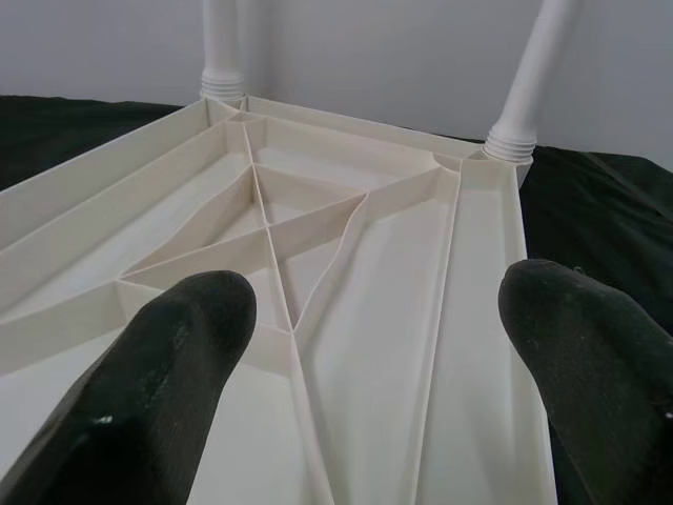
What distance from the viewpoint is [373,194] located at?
31.8 cm

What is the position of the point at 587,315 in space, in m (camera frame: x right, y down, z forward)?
(0.042, 0.011, 0.072)

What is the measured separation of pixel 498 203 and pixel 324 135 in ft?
0.570

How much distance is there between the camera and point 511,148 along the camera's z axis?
0.345 m

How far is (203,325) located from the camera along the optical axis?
7.7cm

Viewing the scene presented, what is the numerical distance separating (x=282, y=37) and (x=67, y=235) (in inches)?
12.57

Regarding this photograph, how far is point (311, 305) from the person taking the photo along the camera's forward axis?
0.230m

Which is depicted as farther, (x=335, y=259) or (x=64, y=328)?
(x=335, y=259)

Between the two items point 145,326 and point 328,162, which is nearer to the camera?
point 145,326

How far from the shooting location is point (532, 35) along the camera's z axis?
33.2 cm

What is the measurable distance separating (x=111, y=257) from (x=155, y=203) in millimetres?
70

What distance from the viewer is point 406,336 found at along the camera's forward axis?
23.2 cm

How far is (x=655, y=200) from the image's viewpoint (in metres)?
0.488

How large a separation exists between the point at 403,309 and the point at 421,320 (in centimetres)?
1.2

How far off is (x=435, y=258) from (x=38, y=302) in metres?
0.232

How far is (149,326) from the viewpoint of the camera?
0.222 ft

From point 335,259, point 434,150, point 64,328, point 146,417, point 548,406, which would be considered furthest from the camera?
point 434,150

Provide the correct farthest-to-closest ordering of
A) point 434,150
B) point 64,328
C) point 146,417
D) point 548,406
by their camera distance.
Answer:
point 434,150, point 64,328, point 548,406, point 146,417

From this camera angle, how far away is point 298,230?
0.277 meters

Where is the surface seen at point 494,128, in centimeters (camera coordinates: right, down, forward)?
(12.8, -10.2, 35.3)

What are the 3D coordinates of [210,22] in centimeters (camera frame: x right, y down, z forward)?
(-12.2, -21.7, 40.2)

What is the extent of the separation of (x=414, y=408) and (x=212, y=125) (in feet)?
1.091
